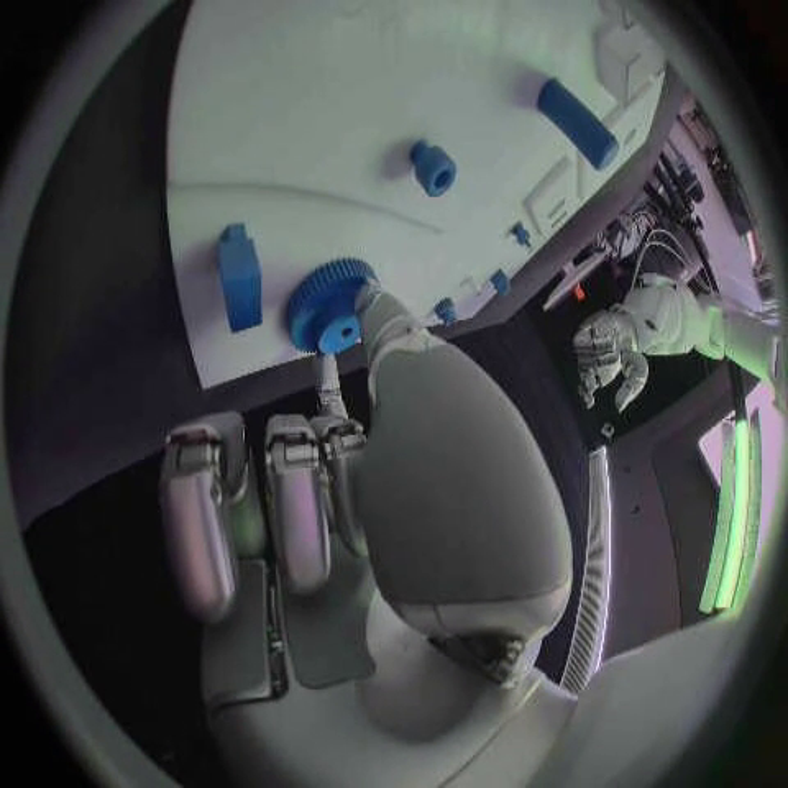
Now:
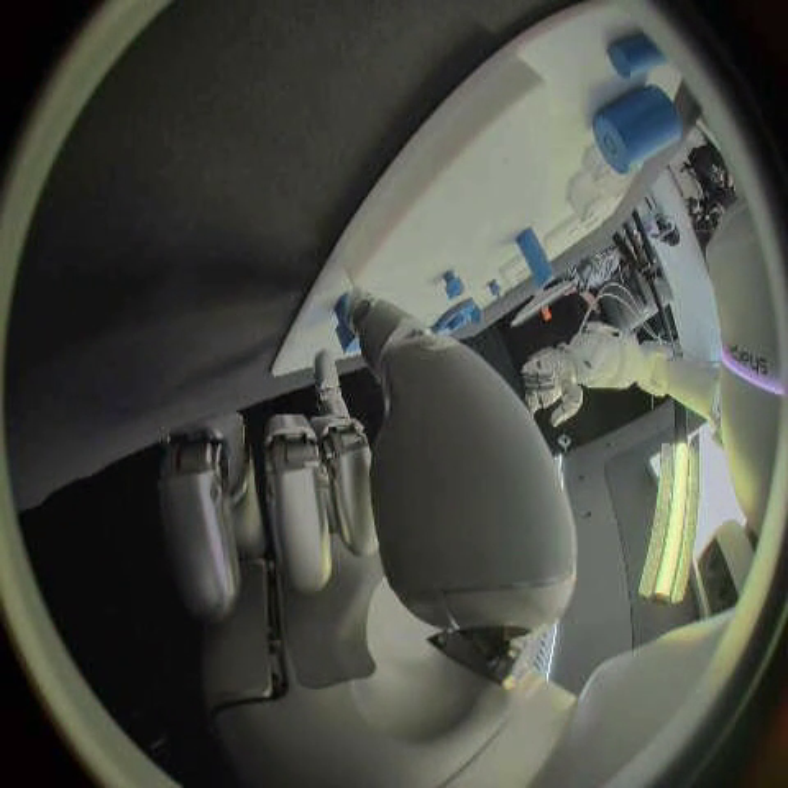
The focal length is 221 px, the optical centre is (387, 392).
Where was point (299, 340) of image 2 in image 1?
[212, 329]
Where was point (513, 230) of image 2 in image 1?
[524, 76]
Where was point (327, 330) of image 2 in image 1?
hidden
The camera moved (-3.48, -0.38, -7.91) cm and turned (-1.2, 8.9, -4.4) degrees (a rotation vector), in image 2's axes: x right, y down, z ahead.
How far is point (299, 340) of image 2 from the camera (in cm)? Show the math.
Same point in image 1: (212, 329)
Lens distortion: too large to triangulate
Depth ≈ 15.4 cm
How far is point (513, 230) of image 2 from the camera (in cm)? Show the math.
Same point in image 1: (524, 76)
Lens distortion: too large to triangulate
Depth ≈ 12.7 cm
